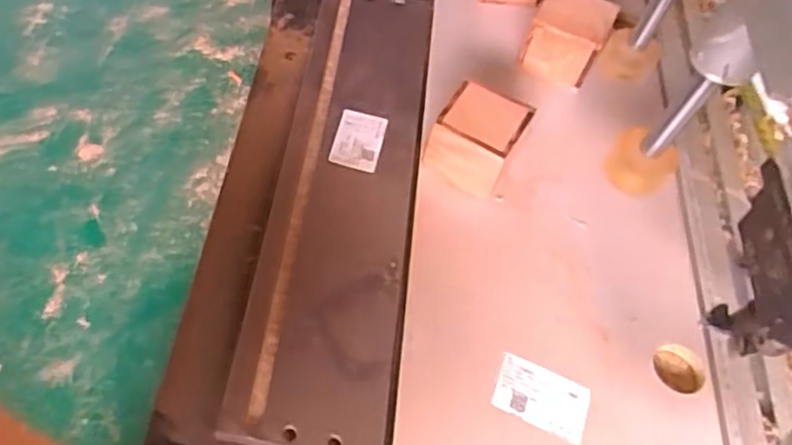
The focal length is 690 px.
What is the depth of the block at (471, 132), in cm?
56.4
